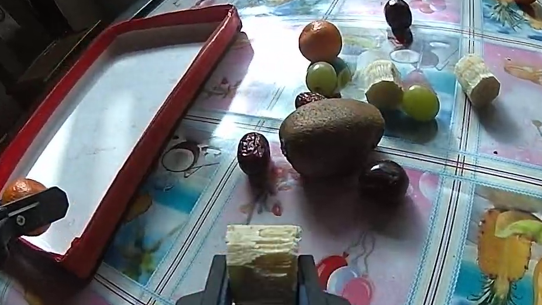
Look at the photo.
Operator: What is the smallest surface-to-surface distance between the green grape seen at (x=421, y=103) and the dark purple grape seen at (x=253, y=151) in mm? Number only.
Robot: 91
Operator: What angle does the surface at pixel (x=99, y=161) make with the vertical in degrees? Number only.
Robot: 88
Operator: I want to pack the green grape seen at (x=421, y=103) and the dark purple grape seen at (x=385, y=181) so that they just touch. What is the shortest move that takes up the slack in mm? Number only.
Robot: 49
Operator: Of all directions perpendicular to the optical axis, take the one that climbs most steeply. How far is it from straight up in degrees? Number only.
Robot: 46
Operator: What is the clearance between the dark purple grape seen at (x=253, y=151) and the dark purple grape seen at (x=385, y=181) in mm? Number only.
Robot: 60
